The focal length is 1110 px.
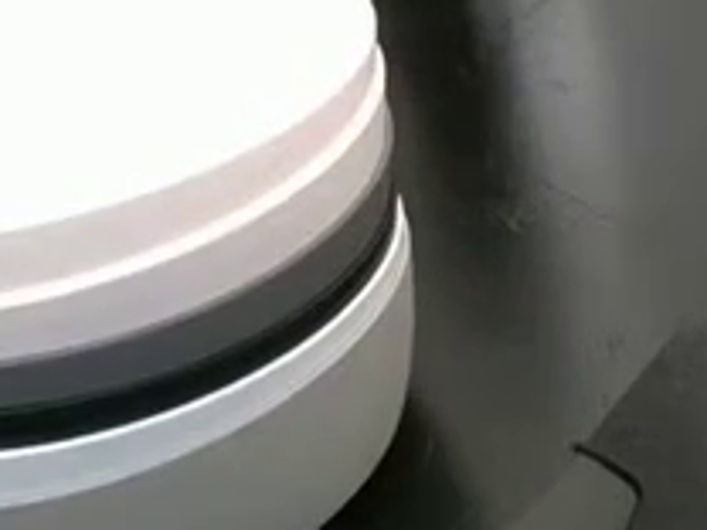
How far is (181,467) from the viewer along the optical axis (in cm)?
25.1

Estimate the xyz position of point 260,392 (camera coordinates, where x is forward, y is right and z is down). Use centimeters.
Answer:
(25.2, -1.8, 2.7)

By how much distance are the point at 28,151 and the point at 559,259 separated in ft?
0.639

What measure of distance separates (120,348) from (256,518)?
0.062 m

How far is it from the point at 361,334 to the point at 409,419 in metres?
0.071

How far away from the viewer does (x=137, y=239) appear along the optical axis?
226mm

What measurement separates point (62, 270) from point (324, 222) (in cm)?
5.4

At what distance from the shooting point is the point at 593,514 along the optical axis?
6.6 cm

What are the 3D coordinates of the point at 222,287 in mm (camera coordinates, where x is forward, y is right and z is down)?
(237, -25, 4)

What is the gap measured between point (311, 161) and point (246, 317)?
35 millimetres

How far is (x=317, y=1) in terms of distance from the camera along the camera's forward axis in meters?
0.283

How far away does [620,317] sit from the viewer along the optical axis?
34.6cm

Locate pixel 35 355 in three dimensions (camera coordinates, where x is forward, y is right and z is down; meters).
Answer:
(0.231, -0.057, 0.016)

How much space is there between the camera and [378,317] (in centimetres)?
27.6

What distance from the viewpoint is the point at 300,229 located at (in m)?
0.244

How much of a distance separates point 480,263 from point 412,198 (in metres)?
0.061

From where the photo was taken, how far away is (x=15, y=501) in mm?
250

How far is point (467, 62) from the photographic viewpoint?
0.539 m
